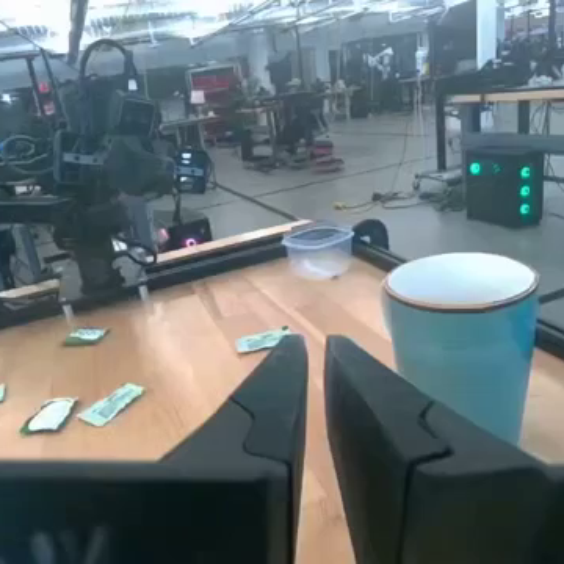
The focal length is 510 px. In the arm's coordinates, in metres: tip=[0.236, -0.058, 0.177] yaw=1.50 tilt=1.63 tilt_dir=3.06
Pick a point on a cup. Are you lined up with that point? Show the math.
Cup: at (459, 296)
Where the gripper would land, going straight down: below the image
Offset right in the image ≈ 0.098 m
Offset up in the image ≈ 0.190 m
Image right, in the arm's axes = (cos(yaw), sin(yaw)) = (cos(1.50), sin(1.50)) = (0.071, 0.997)
Image up, in the arm's axes = (-sin(yaw), cos(yaw)) = (-0.997, 0.071)
Move = offset right × image right + offset up × image up = 0.098 × (0.071, 0.997) + 0.190 × (-0.997, 0.071) = (-0.182, 0.111) m
Target = tip + move = (0.236, -0.058) + (-0.182, 0.111) = (0.054, 0.053) m
Distance to move = √((-0.182)² + 0.111²) = 0.213 m
Lined up (within 0.02 m)? 0.213 ≥ 0.02, so no
